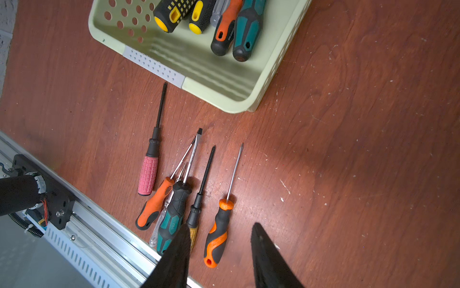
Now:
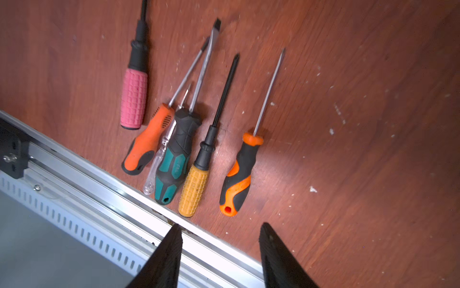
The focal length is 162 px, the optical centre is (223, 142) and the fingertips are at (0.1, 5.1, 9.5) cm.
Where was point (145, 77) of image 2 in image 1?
[156, 160]
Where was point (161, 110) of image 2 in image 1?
[165, 182]
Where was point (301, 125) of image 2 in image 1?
[260, 194]
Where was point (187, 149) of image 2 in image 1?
[181, 211]
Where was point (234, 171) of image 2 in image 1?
[213, 229]
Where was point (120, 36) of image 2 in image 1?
[143, 134]
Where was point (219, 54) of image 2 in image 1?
[203, 145]
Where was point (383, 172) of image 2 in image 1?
[326, 233]
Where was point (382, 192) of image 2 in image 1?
[329, 250]
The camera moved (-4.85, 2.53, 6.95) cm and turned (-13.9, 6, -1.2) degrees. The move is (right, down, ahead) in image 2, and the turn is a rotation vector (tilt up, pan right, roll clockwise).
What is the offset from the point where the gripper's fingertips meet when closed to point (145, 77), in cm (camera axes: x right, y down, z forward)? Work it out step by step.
Match in image 1: (156, 160)
Lens distortion: small, but non-square pixels can throw off triangulation
Depth ≈ 16.2 cm
Right of the camera ≈ -7.8 cm
Down from the camera ≈ -6.1 cm
From the fingertips = (right, down, depth) - fingertips = (-7.8, -6.1, 16.2) - (0.1, 5.1, 9.5) = (-7.9, -11.2, 6.7) cm
If I closed now, would that point be between the fingertips? no
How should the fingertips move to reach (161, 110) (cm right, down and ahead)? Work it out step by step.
Match in image 1: (165, 182)
Lens distortion: small, but non-square pixels can throw off triangulation
Depth ≈ 16.1 cm
Right of the camera ≈ -6.2 cm
Down from the camera ≈ -3.0 cm
From the fingertips = (right, down, depth) - fingertips = (-6.2, -3.0, 16.1) - (0.1, 5.1, 9.5) = (-6.3, -8.1, 6.6) cm
If I closed now, would that point be between the fingertips? no
